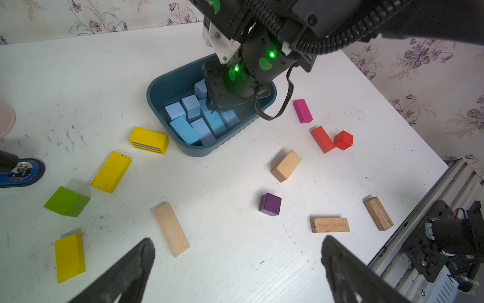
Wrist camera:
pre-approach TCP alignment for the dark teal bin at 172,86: Left 136 mm, up 37 mm.
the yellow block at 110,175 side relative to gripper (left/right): Left.
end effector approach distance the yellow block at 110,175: 169 mm.
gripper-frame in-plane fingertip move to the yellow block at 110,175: Left 212 mm, down 74 mm.
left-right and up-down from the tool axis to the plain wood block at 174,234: Left 102 mm, down 143 mm.
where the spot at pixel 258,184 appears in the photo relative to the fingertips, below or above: Above.
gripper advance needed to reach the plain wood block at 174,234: 119 mm.
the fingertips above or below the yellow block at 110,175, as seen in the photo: Below.
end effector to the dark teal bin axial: 300 mm.
